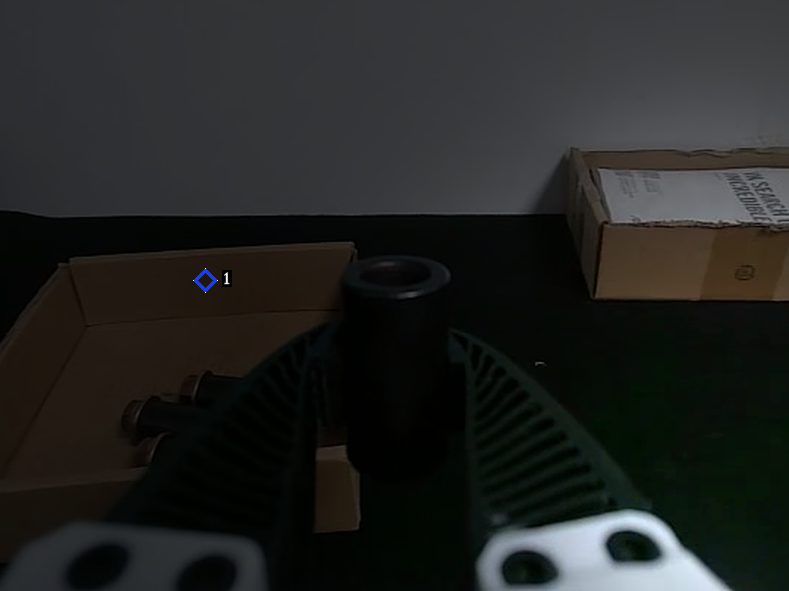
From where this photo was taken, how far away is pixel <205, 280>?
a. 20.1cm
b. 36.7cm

b.

